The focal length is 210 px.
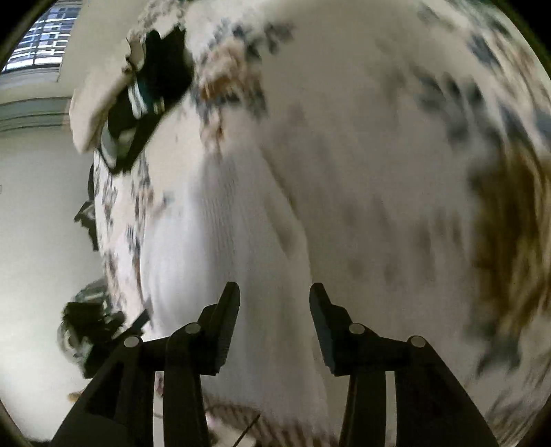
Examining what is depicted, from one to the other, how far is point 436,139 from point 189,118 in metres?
0.32

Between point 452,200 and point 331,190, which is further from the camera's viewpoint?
point 331,190

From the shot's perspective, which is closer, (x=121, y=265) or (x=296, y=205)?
(x=296, y=205)

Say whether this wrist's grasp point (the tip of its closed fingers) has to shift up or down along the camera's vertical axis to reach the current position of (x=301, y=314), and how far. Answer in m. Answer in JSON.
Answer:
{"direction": "down", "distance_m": 0.043}

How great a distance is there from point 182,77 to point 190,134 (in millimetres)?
119

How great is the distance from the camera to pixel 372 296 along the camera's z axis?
6.20 inches

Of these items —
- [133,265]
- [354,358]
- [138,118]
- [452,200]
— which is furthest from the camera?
[133,265]

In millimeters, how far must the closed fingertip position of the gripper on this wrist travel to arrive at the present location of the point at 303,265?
68

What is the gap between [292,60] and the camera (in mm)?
168

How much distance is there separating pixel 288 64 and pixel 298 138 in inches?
3.63

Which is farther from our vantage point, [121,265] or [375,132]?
[121,265]

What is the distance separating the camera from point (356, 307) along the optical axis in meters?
0.17

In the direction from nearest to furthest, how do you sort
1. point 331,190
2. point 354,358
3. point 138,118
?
point 354,358 < point 331,190 < point 138,118

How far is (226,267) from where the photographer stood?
0.24 meters

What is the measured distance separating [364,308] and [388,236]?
6.5 centimetres

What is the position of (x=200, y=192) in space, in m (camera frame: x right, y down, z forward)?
(-0.099, -0.054, 0.266)

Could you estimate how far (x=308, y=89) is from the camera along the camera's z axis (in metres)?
0.17

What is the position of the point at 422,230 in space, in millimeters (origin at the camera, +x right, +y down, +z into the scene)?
(111, -2, 132)

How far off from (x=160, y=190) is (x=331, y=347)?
0.37 m

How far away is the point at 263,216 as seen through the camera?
8.33 inches

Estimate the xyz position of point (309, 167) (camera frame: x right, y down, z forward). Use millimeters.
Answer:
(31, -58, 180)

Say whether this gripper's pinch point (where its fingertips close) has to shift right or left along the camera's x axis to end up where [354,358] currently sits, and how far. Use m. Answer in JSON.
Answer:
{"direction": "right", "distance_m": 0.027}

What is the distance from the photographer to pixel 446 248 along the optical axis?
0.397 ft

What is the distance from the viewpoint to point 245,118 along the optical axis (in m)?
0.21

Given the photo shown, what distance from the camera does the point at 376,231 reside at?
153 mm

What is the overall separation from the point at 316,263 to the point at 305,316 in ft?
0.18

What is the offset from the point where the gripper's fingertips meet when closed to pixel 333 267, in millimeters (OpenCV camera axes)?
(49, -6, 47)
